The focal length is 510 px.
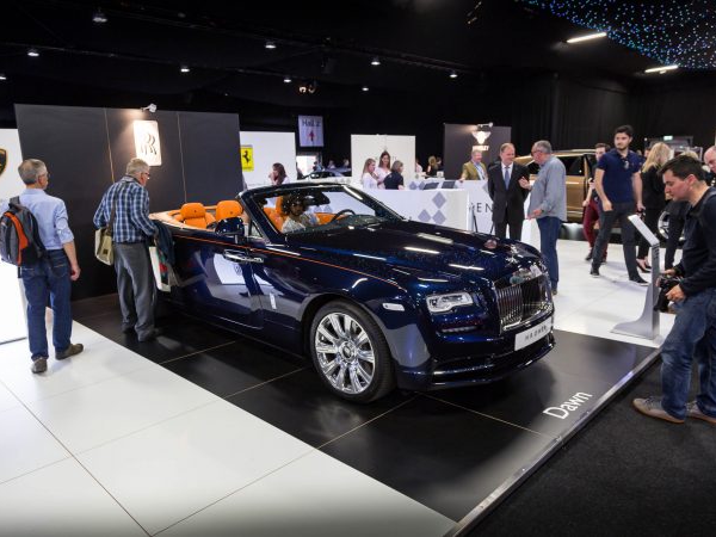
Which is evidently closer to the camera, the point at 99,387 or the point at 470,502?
the point at 470,502

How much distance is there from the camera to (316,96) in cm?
2114

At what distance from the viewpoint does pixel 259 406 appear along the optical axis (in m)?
3.32

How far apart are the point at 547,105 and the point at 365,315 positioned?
16.4 meters

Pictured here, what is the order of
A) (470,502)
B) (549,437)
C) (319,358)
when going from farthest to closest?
(319,358) > (549,437) > (470,502)

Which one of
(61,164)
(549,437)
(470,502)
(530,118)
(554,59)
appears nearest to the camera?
(470,502)

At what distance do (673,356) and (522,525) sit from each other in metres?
1.39

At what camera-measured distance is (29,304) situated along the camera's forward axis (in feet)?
13.0

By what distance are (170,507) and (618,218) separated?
617 cm

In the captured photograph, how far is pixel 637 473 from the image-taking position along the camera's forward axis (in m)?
2.51

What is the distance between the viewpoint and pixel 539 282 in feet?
11.0

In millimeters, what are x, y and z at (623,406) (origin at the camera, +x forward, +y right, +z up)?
(3214, 1635, -849)

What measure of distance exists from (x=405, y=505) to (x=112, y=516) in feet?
4.36

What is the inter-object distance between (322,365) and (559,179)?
3.50m

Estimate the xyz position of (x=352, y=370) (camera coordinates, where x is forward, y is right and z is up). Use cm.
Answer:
(321, -3, -64)

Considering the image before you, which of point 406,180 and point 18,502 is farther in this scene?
point 406,180

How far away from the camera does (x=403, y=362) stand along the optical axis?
2.91 metres

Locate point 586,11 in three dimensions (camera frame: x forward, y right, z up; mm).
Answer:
(7154, 3138, 3537)

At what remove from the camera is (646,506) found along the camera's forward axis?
2.27 metres

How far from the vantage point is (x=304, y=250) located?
341cm

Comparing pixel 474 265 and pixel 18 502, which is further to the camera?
pixel 474 265

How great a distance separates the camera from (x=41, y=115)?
5935mm

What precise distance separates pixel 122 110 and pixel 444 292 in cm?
560
